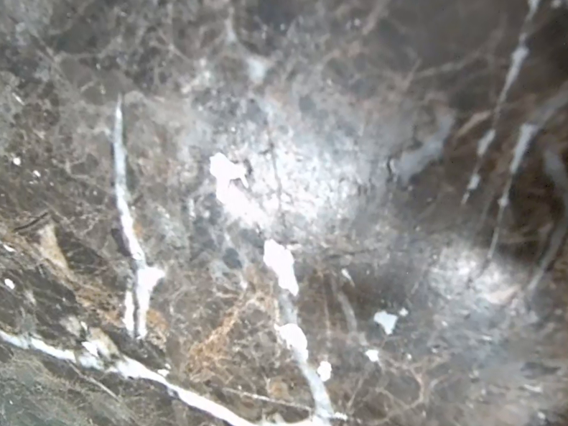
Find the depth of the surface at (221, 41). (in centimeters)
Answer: 10.6 centimeters
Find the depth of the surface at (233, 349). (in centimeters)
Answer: 14.0 centimeters
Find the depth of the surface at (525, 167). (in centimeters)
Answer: 8.4 centimeters
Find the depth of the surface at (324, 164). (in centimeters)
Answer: 10.4 centimeters
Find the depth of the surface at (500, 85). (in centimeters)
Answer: 8.2 centimeters
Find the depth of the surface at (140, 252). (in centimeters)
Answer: 14.4 centimeters
